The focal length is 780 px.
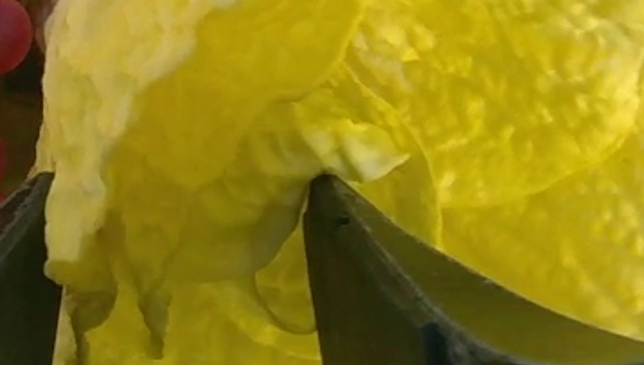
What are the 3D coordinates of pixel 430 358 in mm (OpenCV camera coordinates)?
(9, 15, 73)

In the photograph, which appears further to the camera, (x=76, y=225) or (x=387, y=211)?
(x=387, y=211)

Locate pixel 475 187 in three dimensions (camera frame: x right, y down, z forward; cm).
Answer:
(2.9, 0.1, 16.0)

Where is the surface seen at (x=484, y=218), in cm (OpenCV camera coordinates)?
(3.1, 0.7, 16.1)

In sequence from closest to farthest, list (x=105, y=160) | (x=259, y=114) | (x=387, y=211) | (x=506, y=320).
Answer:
(x=506, y=320) → (x=105, y=160) → (x=259, y=114) → (x=387, y=211)

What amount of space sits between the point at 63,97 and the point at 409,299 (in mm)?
61

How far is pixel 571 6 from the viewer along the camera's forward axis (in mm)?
132

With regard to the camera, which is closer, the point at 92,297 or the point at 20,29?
the point at 92,297

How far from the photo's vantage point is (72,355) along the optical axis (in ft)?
0.428

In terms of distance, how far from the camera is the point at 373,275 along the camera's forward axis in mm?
97

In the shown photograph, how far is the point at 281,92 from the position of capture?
0.439 feet

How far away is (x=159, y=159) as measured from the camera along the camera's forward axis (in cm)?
12.6

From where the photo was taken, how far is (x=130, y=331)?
14.9 centimetres

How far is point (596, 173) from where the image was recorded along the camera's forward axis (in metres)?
0.148

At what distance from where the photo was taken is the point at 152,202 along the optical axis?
13.0 centimetres

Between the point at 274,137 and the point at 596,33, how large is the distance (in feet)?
0.180

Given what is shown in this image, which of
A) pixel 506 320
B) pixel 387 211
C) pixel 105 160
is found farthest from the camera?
pixel 387 211

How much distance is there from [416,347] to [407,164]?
0.078m

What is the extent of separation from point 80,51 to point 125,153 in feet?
0.057

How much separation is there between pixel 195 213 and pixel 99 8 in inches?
1.60

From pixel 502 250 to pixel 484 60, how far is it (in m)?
0.037

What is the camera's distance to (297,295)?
163 millimetres

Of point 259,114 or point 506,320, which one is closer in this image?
point 506,320
